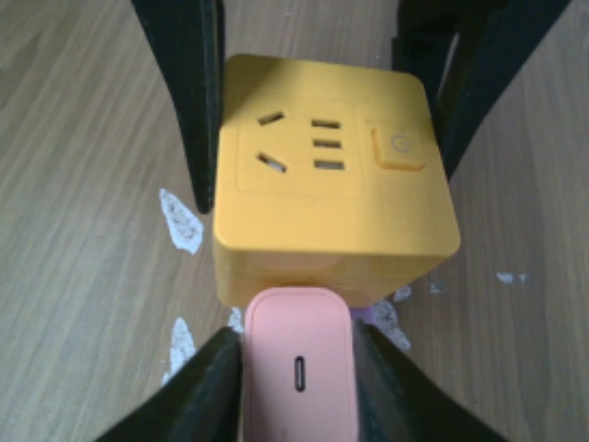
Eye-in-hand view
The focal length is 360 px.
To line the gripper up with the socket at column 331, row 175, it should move 8 mm to the right and 43 mm up.
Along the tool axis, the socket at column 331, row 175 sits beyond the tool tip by 13 mm.
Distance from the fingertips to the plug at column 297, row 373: 11 mm.
